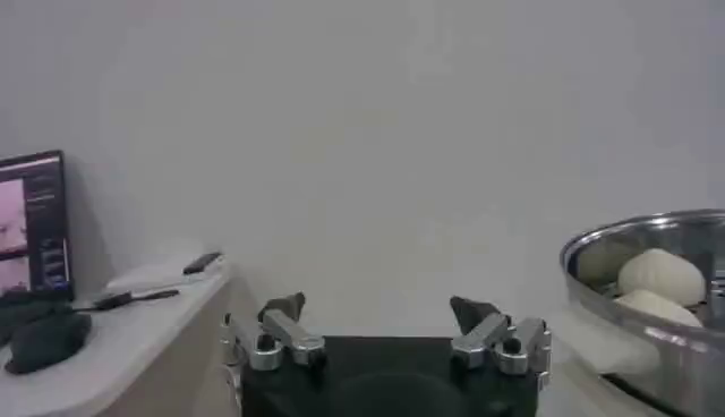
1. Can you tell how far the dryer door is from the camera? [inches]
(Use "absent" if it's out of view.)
absent
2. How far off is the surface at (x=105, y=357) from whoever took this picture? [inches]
15.6 inches
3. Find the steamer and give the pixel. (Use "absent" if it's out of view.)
(x=651, y=297)
